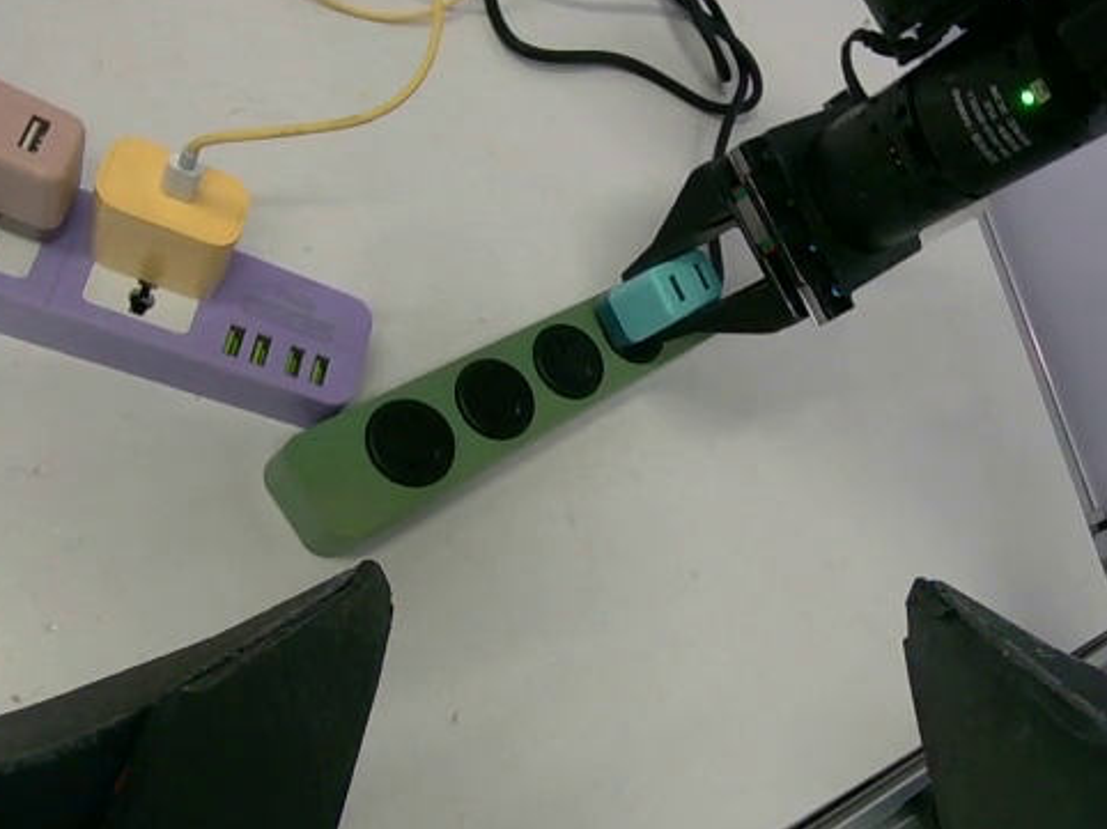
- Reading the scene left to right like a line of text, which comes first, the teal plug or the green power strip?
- the green power strip
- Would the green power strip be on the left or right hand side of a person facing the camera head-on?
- right
